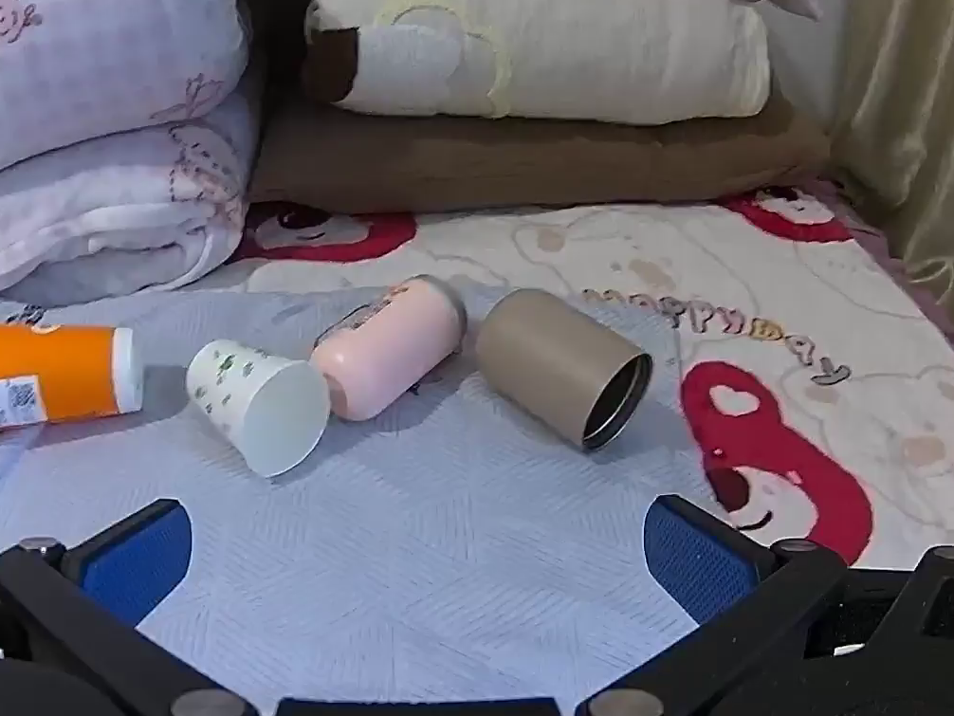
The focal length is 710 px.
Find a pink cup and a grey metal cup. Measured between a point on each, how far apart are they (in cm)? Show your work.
Pink cup: pixel (384, 351), depth ≈ 43.8 cm
Grey metal cup: pixel (547, 356), depth ≈ 42.6 cm
Difference across the image ≈ 9.9 cm
Depth difference = 43.8 - 42.6 = 1.2 cm
Straight-line distance = √(difference across the image² + depth difference²) = √(9.9² + 1.2²) = 10.0 cm
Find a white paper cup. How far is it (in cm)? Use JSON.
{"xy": [268, 403], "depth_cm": 39.5}
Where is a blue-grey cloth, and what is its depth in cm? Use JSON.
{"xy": [442, 553], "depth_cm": 37.7}
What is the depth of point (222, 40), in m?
0.509
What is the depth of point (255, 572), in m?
0.364
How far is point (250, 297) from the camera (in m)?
0.558
